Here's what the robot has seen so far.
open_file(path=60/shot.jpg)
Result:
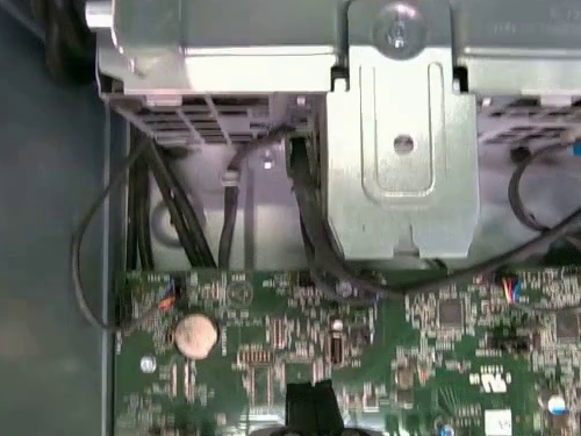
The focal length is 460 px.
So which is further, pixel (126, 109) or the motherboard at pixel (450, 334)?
motherboard at pixel (450, 334)
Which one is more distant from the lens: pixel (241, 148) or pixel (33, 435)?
pixel (241, 148)
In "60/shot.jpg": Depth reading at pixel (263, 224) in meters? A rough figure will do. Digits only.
0.24
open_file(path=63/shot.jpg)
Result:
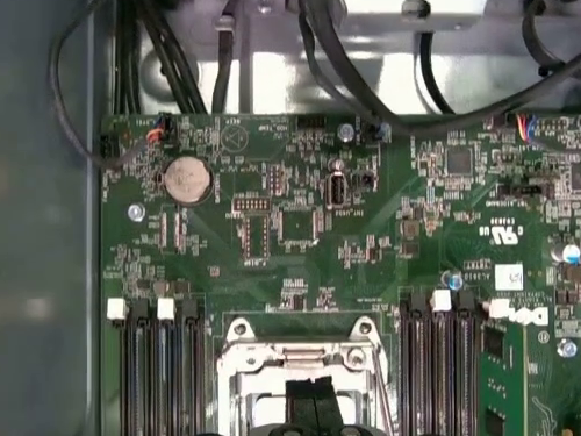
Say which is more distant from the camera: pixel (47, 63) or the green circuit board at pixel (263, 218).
green circuit board at pixel (263, 218)
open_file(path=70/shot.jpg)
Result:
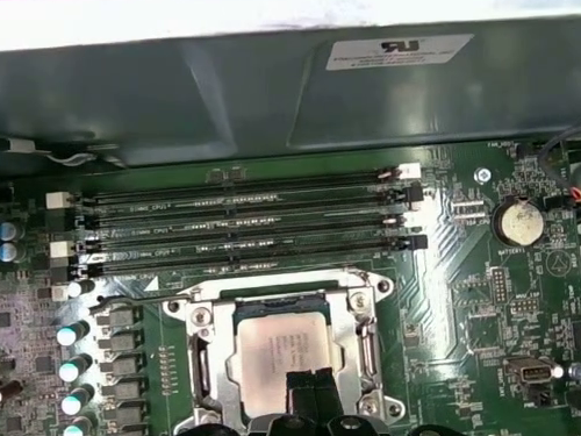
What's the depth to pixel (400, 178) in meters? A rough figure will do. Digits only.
0.20
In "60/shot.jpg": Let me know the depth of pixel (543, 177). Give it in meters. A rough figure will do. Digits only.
0.24
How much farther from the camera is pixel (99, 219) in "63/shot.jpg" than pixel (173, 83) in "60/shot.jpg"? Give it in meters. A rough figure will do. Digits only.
0.06
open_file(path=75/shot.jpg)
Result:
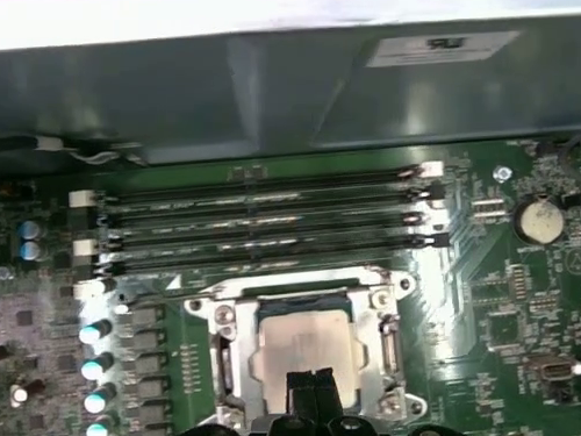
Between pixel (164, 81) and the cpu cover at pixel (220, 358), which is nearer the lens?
pixel (164, 81)
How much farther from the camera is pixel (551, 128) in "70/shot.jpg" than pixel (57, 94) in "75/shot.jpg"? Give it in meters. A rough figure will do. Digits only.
0.08
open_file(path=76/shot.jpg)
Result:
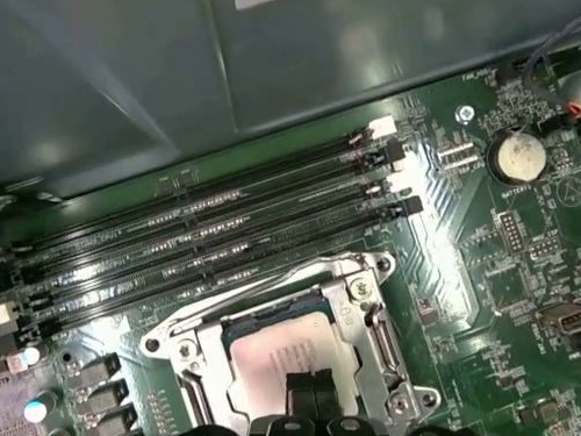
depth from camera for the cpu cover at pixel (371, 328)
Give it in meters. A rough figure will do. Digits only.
0.18
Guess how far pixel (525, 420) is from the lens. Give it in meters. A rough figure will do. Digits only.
0.18
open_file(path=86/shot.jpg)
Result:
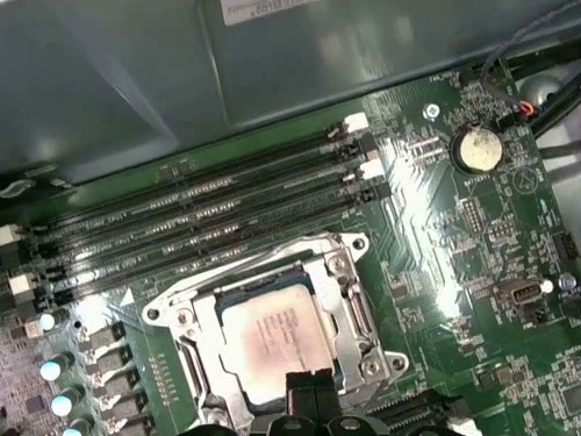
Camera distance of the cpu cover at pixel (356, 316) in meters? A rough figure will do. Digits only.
0.20
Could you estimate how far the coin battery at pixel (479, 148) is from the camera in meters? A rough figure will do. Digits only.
0.21
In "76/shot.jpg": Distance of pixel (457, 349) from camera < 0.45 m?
Yes.
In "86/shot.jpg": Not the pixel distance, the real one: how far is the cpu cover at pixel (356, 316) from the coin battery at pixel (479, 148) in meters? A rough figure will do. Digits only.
0.09
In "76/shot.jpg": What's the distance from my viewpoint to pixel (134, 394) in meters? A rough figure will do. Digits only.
0.17
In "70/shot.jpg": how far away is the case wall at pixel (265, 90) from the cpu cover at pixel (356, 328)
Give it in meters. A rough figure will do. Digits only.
0.12
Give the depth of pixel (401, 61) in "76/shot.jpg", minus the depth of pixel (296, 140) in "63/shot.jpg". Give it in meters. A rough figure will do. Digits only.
-0.06
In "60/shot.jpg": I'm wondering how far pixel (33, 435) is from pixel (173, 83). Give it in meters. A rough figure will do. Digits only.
0.12
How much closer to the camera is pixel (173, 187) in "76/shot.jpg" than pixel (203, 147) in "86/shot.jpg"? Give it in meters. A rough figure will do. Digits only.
0.03
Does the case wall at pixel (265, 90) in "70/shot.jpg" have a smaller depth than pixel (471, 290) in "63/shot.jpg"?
Yes.
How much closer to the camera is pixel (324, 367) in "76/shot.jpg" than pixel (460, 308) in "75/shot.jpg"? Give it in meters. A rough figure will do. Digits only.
0.04
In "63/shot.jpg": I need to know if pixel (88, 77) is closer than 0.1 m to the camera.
No.
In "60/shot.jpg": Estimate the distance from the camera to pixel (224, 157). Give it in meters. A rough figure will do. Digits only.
0.24
